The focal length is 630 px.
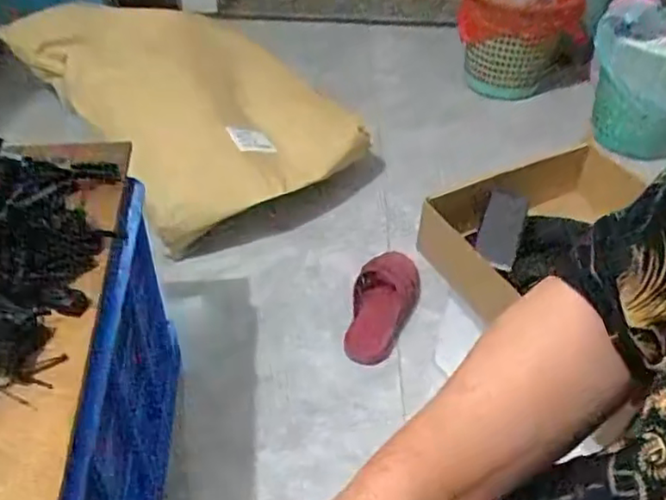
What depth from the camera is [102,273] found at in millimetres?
594

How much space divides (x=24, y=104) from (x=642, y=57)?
1247 mm

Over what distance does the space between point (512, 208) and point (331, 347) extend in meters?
0.34

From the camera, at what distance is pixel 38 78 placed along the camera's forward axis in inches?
51.05

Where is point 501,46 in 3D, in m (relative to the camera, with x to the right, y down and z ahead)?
(0.321, -0.389, 1.210)

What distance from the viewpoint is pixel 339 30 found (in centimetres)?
147.5

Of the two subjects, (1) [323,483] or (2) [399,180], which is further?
(2) [399,180]

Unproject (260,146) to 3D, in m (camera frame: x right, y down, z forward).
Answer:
(-0.132, -0.189, 1.160)

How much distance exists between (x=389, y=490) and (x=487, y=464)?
0.207ft

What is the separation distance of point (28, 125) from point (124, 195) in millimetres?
879

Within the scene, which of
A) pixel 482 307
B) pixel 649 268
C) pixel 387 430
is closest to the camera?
pixel 649 268

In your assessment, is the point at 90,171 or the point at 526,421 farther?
the point at 90,171

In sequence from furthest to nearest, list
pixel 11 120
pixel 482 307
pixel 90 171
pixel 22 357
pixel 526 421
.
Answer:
pixel 11 120 → pixel 482 307 → pixel 90 171 → pixel 22 357 → pixel 526 421

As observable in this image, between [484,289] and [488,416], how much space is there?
0.45 metres

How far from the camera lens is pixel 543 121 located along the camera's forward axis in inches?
58.14

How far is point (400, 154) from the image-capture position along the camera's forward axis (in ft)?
4.32

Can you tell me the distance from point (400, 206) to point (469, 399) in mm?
889

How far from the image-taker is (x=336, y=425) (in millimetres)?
848

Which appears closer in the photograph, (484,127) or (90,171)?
(90,171)

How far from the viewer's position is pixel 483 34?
1.14 metres

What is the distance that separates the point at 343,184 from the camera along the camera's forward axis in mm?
1148

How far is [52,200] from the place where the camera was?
616 millimetres

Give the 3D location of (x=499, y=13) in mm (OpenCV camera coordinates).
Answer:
(296, -421, 1127)
